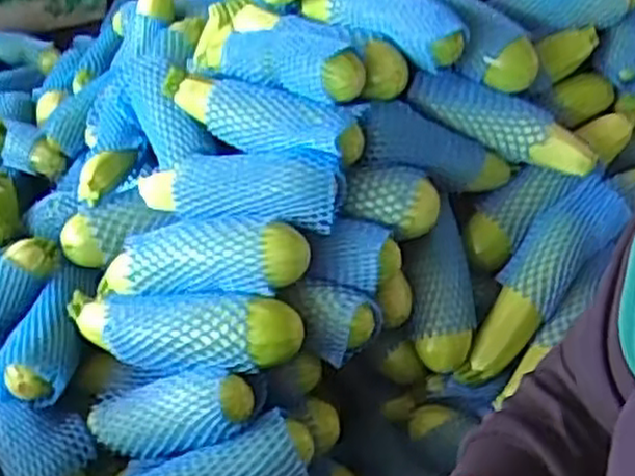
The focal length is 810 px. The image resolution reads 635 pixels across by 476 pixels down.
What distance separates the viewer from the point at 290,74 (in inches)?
32.25

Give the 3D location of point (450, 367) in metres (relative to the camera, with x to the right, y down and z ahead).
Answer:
(0.140, 0.137, 0.850)

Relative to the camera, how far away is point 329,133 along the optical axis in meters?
0.779

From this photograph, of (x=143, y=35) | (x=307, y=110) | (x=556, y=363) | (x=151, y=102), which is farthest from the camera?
(x=143, y=35)

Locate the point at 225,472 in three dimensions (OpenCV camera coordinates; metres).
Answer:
(-0.082, 0.208, 0.722)

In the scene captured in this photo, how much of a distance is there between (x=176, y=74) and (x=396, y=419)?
44.0 centimetres

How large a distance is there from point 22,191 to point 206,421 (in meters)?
0.564

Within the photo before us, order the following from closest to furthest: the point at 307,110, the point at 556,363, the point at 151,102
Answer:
1. the point at 556,363
2. the point at 307,110
3. the point at 151,102

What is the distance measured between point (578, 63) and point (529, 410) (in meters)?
0.656

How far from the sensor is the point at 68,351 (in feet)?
2.622

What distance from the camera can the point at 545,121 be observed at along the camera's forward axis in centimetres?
89.6

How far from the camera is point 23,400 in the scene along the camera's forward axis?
2.586 ft

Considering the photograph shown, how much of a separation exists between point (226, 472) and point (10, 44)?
1.130m

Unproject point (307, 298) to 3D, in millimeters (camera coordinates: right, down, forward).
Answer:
(-10, 58, 774)

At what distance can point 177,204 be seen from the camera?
0.818 meters

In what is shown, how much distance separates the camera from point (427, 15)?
2.781 feet

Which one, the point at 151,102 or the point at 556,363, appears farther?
the point at 151,102

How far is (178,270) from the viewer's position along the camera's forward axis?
778 mm

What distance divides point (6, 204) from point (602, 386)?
86.6 cm

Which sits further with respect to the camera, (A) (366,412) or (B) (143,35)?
(B) (143,35)

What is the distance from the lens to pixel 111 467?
2.648 ft

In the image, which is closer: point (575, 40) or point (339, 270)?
point (339, 270)

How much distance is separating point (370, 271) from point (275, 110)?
18.8 cm
